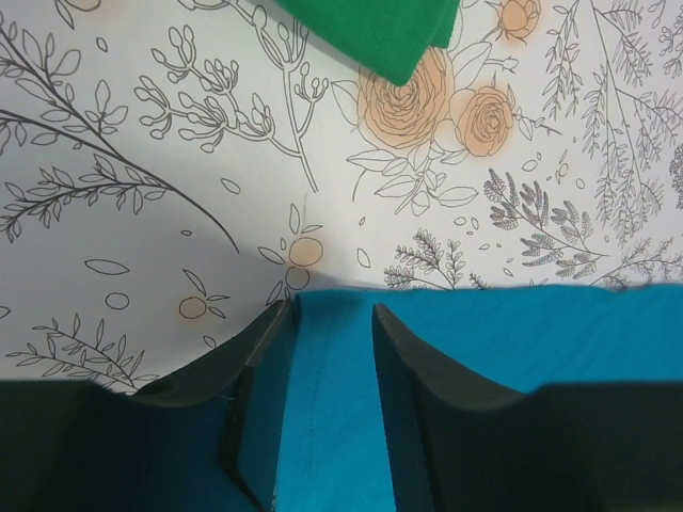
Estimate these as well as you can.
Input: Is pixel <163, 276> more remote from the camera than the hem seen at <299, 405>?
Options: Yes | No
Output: No
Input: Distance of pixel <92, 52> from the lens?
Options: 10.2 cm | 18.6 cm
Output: 10.2 cm
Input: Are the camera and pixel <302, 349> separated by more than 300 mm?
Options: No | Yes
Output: No
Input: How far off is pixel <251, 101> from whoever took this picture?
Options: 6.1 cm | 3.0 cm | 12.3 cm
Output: 12.3 cm
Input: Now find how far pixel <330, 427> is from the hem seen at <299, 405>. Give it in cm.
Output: 2.2 cm
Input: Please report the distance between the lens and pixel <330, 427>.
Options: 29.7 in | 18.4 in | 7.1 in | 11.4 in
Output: 7.1 in
